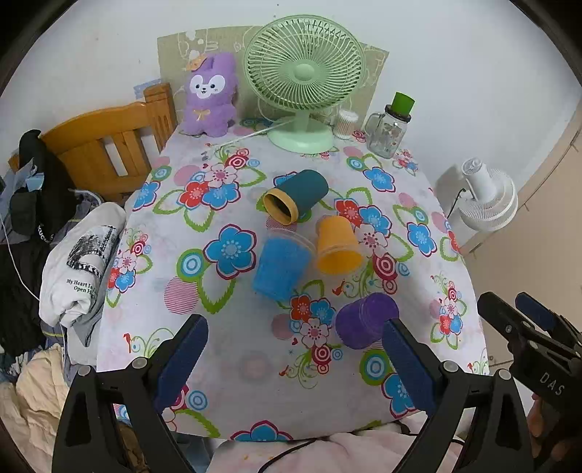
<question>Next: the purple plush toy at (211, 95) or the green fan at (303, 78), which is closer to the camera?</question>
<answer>the green fan</answer>
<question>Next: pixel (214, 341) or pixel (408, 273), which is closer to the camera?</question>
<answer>pixel (214, 341)</answer>
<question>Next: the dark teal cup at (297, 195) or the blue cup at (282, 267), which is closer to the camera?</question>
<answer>the blue cup</answer>
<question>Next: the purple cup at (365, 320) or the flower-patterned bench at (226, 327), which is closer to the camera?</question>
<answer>the purple cup</answer>
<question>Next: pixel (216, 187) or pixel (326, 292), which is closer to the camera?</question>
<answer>pixel (326, 292)</answer>
